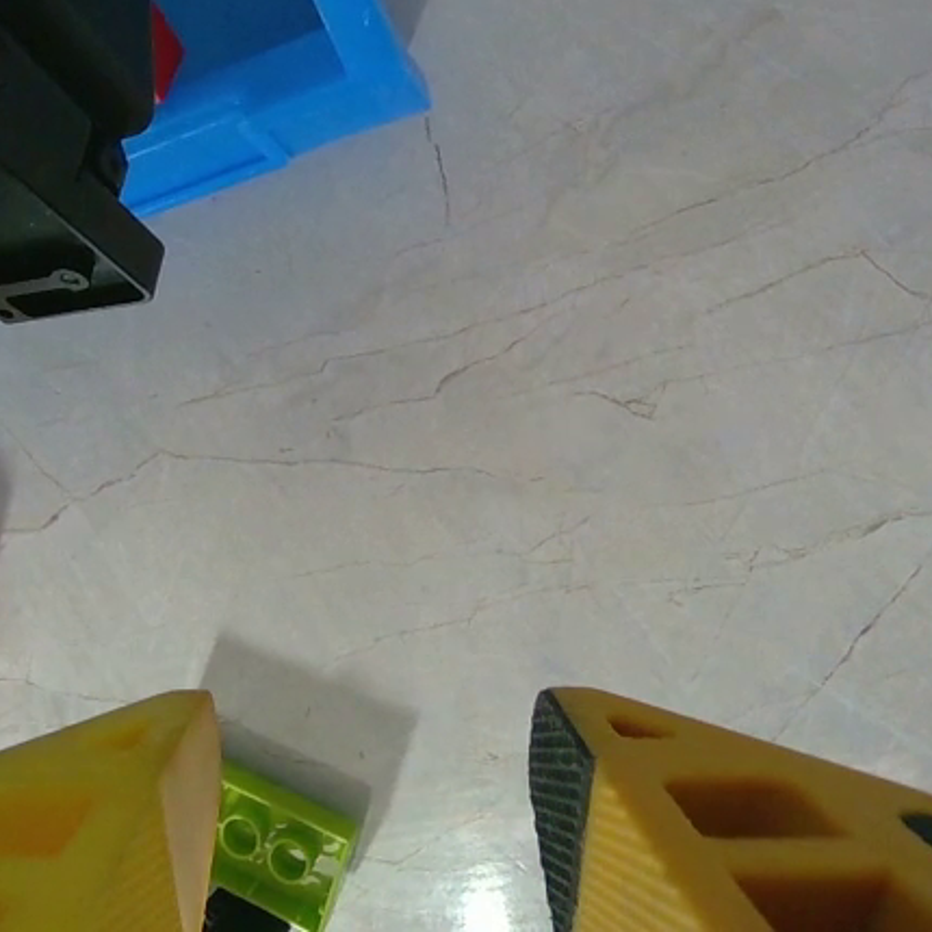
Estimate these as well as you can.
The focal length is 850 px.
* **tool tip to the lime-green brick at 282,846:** 18 cm
